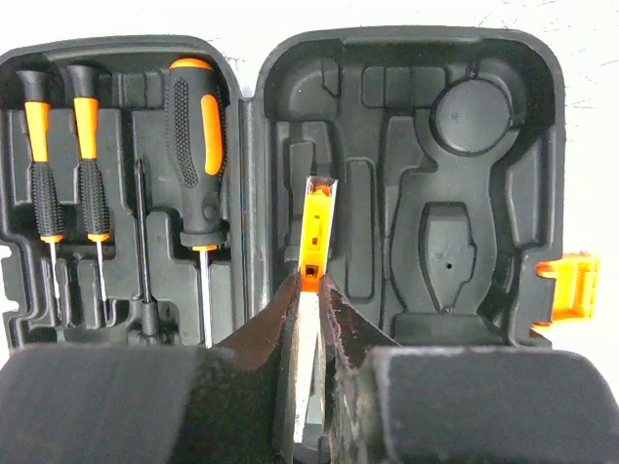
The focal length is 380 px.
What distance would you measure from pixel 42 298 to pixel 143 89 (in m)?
0.14

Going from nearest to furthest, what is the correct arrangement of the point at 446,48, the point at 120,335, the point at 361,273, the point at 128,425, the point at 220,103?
the point at 128,425 < the point at 446,48 < the point at 220,103 < the point at 361,273 < the point at 120,335

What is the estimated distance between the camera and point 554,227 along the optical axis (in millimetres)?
176

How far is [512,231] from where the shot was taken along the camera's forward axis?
18.6 cm

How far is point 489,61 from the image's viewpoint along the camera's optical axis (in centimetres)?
18.7

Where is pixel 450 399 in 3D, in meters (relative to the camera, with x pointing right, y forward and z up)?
(0.011, 0.031, -0.014)

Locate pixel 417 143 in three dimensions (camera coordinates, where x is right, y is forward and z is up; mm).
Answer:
(54, 193, 45)

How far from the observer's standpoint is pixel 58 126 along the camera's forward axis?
209 mm

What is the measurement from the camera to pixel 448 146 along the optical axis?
0.633ft

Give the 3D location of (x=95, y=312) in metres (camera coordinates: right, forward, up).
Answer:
(-0.127, 0.224, -0.048)

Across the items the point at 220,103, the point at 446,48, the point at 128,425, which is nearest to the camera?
the point at 128,425

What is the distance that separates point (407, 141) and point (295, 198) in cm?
6.4

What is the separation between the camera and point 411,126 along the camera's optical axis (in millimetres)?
192

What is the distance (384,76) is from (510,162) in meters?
0.08

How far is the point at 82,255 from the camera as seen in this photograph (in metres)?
0.23

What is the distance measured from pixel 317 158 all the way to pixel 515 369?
174 mm

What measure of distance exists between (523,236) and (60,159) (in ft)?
0.81

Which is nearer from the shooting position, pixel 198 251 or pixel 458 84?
pixel 458 84

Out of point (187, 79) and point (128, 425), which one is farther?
point (187, 79)

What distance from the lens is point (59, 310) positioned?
228 mm

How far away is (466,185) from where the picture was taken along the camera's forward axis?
0.662 feet

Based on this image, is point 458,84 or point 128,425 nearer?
point 128,425

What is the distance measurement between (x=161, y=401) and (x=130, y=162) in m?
0.21
